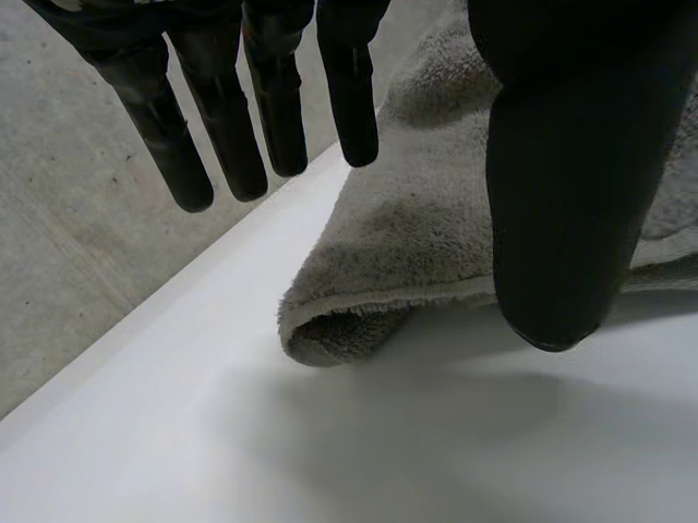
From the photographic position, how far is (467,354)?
22.9 centimetres

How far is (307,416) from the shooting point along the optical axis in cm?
25.2

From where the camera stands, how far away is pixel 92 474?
12.11 inches

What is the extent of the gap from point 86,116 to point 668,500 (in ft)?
2.241

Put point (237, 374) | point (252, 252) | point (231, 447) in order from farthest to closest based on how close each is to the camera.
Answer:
1. point (252, 252)
2. point (237, 374)
3. point (231, 447)

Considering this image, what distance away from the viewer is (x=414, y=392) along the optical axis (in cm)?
22.6

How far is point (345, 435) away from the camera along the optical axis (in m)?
0.225

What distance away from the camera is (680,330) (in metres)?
0.187

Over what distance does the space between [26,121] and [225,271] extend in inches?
12.04

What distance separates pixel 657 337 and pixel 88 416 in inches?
17.13

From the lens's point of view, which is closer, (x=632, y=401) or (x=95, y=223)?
(x=632, y=401)

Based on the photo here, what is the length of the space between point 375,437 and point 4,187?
54.3cm

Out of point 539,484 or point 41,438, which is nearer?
point 539,484

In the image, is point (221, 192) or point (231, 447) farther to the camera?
point (221, 192)

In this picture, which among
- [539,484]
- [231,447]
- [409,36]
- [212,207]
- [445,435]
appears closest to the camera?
[539,484]

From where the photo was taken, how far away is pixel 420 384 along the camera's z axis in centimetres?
22.9

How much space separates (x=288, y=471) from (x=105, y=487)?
15.5 centimetres

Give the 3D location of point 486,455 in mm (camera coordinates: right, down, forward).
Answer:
(57, 80, 177)

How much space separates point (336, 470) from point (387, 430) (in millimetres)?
31

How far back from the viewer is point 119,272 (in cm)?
57.7

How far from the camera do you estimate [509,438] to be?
0.179 m

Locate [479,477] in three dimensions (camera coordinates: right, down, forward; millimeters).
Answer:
(52, 86, 171)

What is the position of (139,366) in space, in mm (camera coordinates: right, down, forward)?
(-210, 101, 424)
